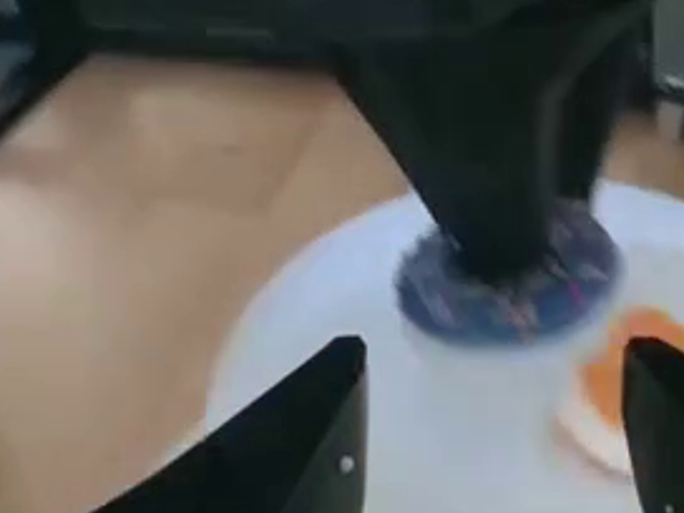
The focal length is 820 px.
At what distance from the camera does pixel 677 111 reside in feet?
1.174

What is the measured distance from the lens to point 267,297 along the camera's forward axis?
0.272m

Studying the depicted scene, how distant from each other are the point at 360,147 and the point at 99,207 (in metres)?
0.118

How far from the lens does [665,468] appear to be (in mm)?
88

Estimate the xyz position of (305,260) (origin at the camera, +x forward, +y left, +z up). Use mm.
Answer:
(284, 12, -1)

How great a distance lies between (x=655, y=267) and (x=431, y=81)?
0.547 feet

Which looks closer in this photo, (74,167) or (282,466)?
(282,466)

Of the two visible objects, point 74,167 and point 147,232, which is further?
point 74,167

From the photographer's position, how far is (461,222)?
0.543 ft

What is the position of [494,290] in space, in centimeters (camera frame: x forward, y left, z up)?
(17.2, -3.3, -0.7)

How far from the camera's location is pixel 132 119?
16.07 inches

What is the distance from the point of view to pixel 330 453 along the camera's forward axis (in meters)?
0.083

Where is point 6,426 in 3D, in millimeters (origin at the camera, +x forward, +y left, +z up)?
(262, 104, -53)

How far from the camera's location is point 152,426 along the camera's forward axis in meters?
0.260

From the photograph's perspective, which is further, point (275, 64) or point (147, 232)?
point (275, 64)

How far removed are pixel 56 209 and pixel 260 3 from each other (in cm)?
27.2

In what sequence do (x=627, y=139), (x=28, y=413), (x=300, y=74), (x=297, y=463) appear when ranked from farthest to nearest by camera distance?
1. (x=300, y=74)
2. (x=627, y=139)
3. (x=28, y=413)
4. (x=297, y=463)

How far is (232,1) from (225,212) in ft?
0.802

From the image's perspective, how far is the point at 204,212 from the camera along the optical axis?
347 mm

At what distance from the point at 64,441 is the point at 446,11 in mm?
207

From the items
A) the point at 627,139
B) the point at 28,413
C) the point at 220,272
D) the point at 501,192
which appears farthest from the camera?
the point at 627,139

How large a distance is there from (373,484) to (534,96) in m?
0.126

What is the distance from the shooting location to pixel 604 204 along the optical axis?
29.7cm
